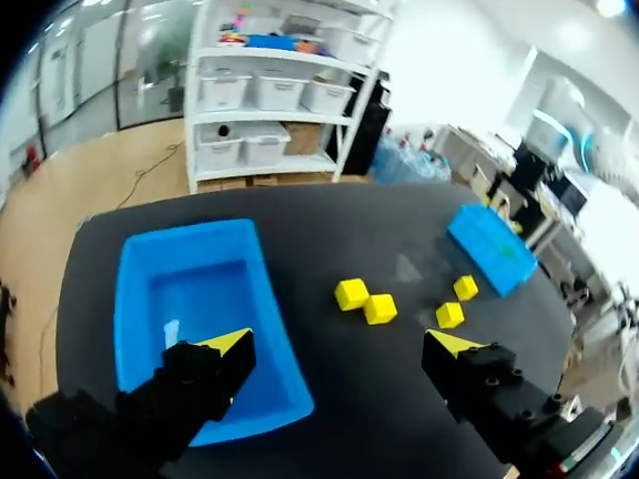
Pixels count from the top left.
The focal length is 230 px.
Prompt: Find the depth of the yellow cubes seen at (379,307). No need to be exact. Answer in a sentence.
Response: In camera coordinates, the yellow cubes seen at (379,307) has a depth of 29 centimeters.

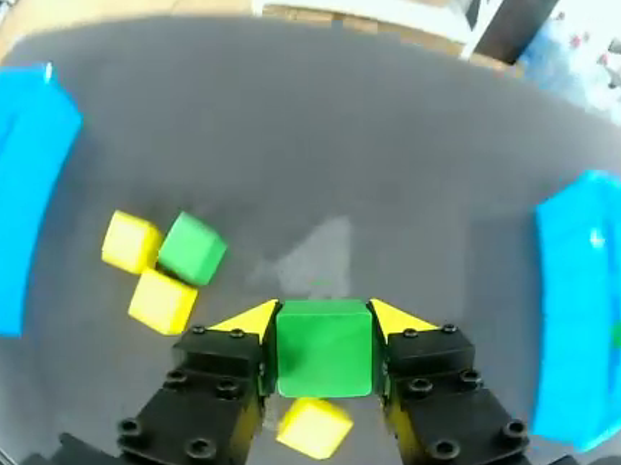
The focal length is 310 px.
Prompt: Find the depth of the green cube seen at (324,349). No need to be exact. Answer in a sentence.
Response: In camera coordinates, the green cube seen at (324,349) has a depth of 10 centimeters.

